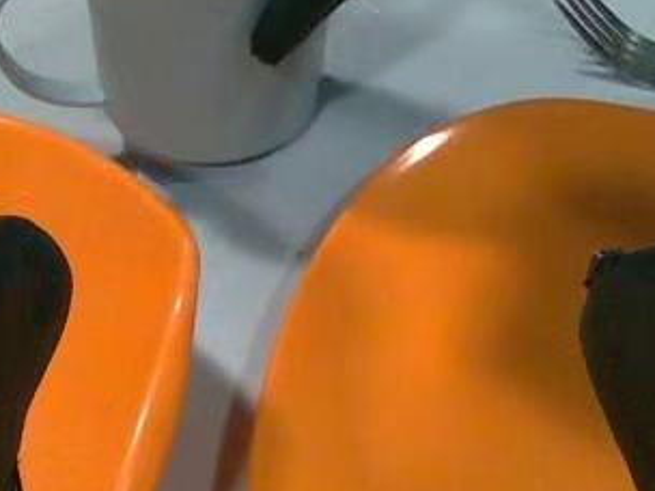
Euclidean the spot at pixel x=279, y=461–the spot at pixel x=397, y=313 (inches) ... 2
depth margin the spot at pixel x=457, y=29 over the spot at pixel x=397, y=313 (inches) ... 4
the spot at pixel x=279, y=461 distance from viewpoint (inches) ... 9
